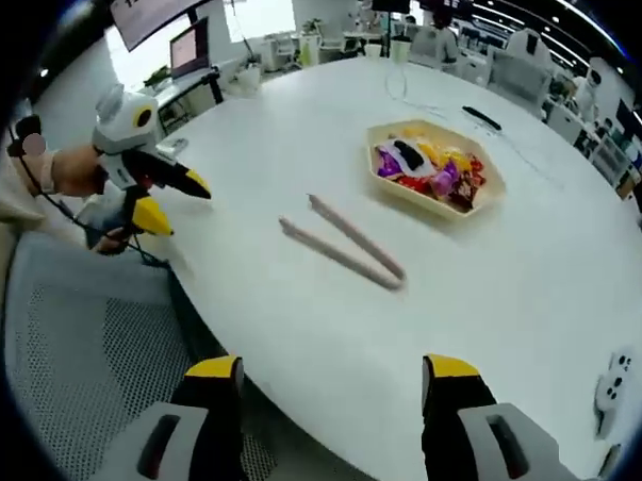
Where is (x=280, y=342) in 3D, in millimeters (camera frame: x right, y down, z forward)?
(-37, 91, 186)

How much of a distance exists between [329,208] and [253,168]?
156 mm

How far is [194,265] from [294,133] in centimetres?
28.3

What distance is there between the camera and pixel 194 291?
8.80 inches

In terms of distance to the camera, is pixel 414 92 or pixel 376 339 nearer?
pixel 376 339

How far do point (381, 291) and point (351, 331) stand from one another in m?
0.05

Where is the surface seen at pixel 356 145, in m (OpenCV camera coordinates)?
(0.055, -0.154, 0.338)

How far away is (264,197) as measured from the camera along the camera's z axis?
290 mm

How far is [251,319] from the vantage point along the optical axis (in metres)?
0.20

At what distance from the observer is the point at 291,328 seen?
0.633 ft

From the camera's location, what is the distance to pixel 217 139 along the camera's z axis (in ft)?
1.37

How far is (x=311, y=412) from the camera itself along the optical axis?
14.8cm

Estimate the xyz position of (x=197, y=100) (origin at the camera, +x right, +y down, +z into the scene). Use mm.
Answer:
(-1460, -1656, 1973)

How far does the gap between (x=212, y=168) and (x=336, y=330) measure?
1.103 feet

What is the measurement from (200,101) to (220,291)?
274.6 cm

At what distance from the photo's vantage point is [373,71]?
631 millimetres

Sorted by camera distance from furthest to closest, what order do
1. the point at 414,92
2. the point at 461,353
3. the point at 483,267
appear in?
the point at 414,92, the point at 483,267, the point at 461,353

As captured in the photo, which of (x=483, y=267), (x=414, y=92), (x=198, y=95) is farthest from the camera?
(x=198, y=95)

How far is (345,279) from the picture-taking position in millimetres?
214

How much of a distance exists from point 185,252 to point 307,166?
0.677ft

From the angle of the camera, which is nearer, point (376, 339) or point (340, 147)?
point (376, 339)

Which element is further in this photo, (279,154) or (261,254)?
(279,154)

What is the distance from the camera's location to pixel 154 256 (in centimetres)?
25.7
